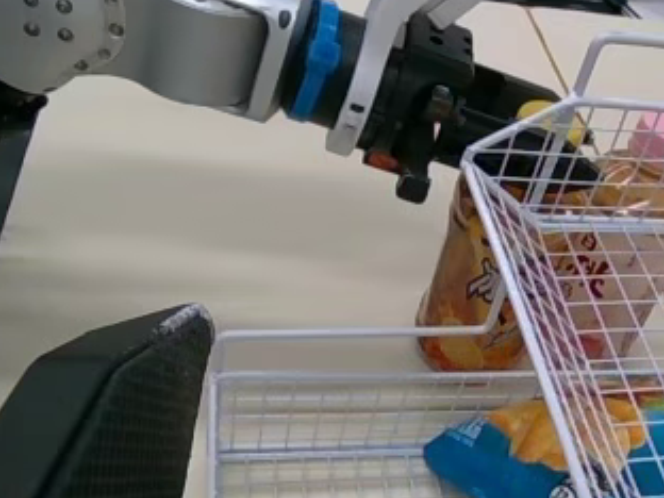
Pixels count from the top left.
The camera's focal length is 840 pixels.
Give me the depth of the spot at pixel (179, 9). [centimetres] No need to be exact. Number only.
31

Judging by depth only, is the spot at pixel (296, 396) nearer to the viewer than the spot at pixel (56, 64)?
nope

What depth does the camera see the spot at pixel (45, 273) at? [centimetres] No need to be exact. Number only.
44

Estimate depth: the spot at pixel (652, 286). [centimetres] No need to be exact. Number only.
37

